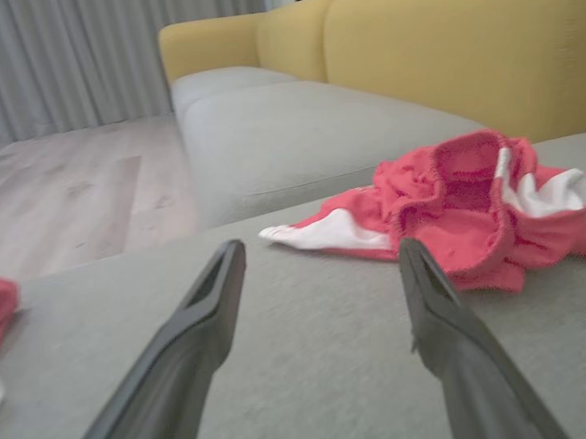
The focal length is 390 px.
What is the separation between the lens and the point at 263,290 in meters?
0.291

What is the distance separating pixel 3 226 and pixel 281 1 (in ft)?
7.814

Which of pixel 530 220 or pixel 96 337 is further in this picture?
pixel 96 337

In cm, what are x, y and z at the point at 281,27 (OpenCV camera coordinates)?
(-5.9, -99.8, 204.5)

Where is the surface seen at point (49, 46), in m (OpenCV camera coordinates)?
(-1.849, -1.322, 3.063)

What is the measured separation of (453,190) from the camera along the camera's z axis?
0.281 meters

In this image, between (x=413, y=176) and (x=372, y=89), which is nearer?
(x=413, y=176)

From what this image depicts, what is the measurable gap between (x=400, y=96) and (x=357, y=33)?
1.124 feet

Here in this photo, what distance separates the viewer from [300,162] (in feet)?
2.183

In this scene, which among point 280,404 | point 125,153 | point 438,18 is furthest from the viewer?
point 125,153

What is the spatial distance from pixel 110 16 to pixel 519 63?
10.797ft

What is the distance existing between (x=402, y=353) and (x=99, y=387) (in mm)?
176

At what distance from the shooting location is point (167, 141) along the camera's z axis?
2483 mm

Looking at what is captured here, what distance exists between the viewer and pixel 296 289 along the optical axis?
285mm

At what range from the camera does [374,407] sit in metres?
0.191

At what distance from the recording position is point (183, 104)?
173.4 centimetres

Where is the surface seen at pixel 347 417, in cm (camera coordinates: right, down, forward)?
(2.7, 9.7, 18.9)

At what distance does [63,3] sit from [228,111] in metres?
2.761

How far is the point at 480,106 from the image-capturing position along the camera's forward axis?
820 mm

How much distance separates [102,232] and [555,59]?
1369 millimetres

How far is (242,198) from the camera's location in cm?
62.4

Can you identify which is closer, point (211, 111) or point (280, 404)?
point (280, 404)

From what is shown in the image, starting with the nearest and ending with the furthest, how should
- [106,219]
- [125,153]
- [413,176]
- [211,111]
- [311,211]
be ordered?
[413,176] → [311,211] → [211,111] → [106,219] → [125,153]
